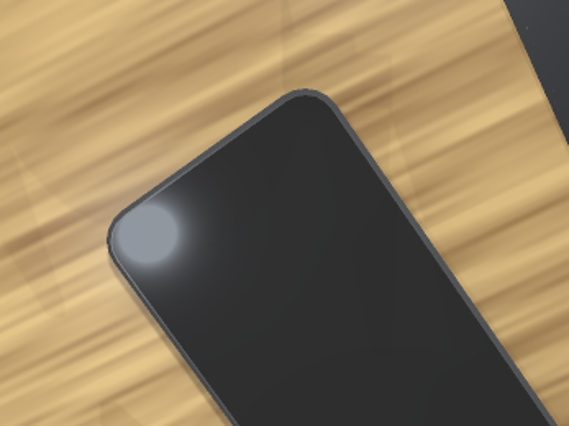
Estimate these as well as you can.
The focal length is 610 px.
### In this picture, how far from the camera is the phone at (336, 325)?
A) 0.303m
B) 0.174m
B) 0.174m

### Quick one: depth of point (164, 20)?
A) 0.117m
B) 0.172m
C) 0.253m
B) 0.172m

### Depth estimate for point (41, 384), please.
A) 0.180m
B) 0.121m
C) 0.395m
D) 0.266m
A) 0.180m

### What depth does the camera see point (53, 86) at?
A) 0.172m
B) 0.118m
A) 0.172m

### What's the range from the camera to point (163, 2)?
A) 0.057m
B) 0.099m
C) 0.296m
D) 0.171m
D) 0.171m

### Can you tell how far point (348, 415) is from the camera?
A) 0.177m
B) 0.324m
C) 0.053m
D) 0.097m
A) 0.177m

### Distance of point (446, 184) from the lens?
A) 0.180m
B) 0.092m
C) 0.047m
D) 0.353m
A) 0.180m

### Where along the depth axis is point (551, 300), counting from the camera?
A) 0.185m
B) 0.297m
A) 0.185m

